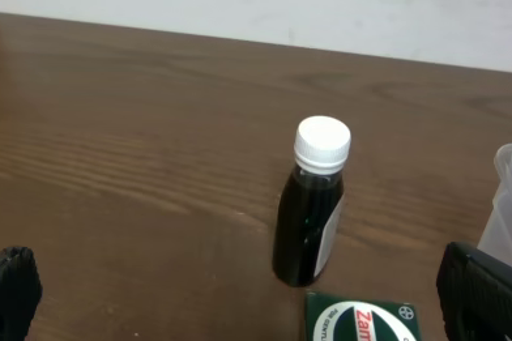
Do you know how wide the dark bottle is, in centimeters? Round it. Answer: About 3 centimetres.
How about the white cap, does it exceed 1 centimetre across? Write 1 for yes and 0 for no. Answer: 1
From the white cap at column 323, row 135, how far is the dark bottle at column 314, row 188, in centimeters? Round it. Answer: About 3 centimetres.
